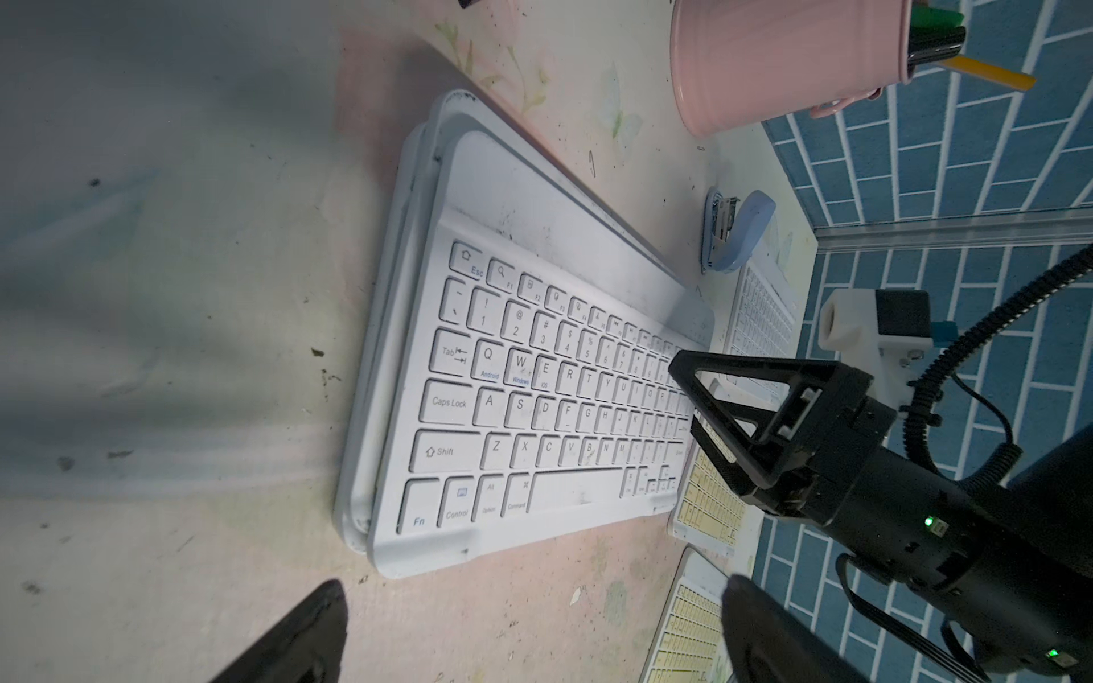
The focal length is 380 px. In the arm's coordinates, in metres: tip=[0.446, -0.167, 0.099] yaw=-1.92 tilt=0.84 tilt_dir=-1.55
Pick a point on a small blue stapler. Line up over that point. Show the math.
Small blue stapler: at (733, 231)
Spot straight below the gripper: (417, 492)
Offset right in the image ~ 0.272 m
Offset up in the image ~ 0.103 m
Image right, in the arm's axes = (cos(yaw), sin(yaw)) = (cos(-1.92), sin(-1.92)) = (-0.342, -0.940)
Image up, in the arm's axes = (-sin(yaw), cos(yaw)) = (0.940, -0.342)
Move = offset right * image right + offset up * image up = 0.272 * (-0.342, -0.940) + 0.103 * (0.940, -0.342) = (0.004, -0.291) m
Goal = tip + move = (0.446, -0.167) + (0.004, -0.291) = (0.450, -0.458) m
Length of the move = sqrt(0.004**2 + (-0.291)**2) = 0.291 m
Already lined up (within 0.02 m)? 0.291 >= 0.02, so no
